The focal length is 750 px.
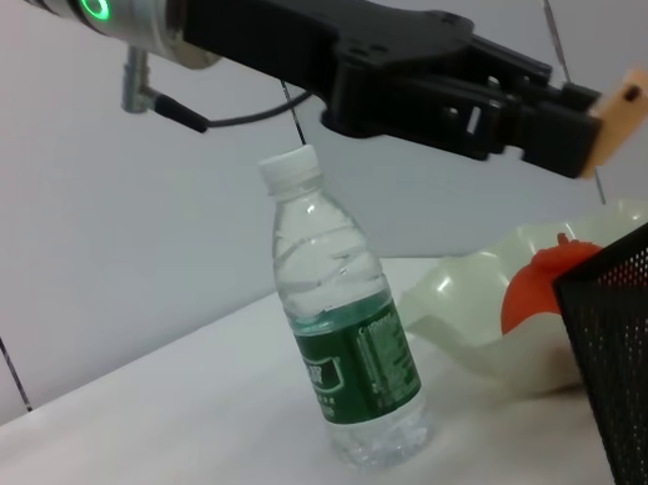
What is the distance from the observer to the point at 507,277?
0.563 m

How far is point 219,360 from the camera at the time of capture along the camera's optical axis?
730 millimetres

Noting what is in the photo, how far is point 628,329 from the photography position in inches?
10.23

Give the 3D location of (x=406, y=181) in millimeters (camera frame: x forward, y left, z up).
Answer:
(826, -90, 67)

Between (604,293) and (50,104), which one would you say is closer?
(604,293)

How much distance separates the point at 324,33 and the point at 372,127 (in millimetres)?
40

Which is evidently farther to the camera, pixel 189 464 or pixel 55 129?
pixel 55 129

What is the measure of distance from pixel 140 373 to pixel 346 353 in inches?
16.76

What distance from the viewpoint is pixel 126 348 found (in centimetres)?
86.3

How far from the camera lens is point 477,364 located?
434mm

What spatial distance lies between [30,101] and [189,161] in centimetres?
18.2

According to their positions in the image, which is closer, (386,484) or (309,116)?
(386,484)

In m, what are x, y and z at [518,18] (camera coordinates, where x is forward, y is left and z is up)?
(0.624, -0.161, 0.186)

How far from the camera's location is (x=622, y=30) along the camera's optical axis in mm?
555

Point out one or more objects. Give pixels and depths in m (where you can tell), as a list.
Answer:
- pale fruit plate [463, 301]: 0.547 m
- eraser [622, 111]
- bottle [346, 339]: 0.410 m

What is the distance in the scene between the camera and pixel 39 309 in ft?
2.687

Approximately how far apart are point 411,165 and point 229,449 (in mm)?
396

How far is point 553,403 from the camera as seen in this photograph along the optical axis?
1.429ft
